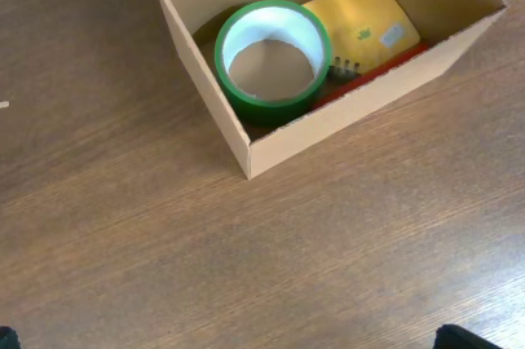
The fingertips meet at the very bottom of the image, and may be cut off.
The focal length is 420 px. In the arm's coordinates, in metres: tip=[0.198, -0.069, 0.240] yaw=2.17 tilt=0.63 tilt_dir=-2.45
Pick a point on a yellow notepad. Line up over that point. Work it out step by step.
Yellow notepad: pixel (367, 23)
Where the gripper would land: (250, 293)
Gap right in the image ≈ 0.100 m
Gap up in the image ≈ 0.228 m
Image right, in the arm's axes = (cos(yaw), sin(yaw)) = (cos(2.17), sin(2.17)) = (-0.564, 0.826)
Image up, in the arm's axes = (-sin(yaw), cos(yaw)) = (-0.826, -0.564)
Move = gap right × image right + gap up × image up = 0.100 × (-0.564, 0.826) + 0.228 × (-0.826, -0.564) = (-0.245, -0.046) m
Goal = tip + move = (0.198, -0.069) + (-0.245, -0.046) = (-0.047, -0.115) m
Length of the move = √((-0.245)² + (-0.046)²) = 0.249 m
Already lined up (within 0.02 m)? 0.249 ≥ 0.02, so no
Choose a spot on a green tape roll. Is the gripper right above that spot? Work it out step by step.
Green tape roll: pixel (273, 18)
Where the gripper would land: (250, 293)
Gap right in the image ≈ 0.019 m
Gap up in the image ≈ 0.224 m
Image right, in the arm's axes = (cos(yaw), sin(yaw)) = (cos(2.17), sin(2.17)) = (-0.564, 0.826)
Image up, in the arm's axes = (-sin(yaw), cos(yaw)) = (-0.826, -0.564)
Move = gap right × image right + gap up × image up = 0.019 × (-0.564, 0.826) + 0.224 × (-0.826, -0.564) = (-0.196, -0.111) m
Goal = tip + move = (0.198, -0.069) + (-0.196, -0.111) = (0.002, -0.180) m
Length of the move = √((-0.196)² + (-0.111)²) = 0.225 m
Lined up (within 0.02 m)? 0.225 ≥ 0.02, so no
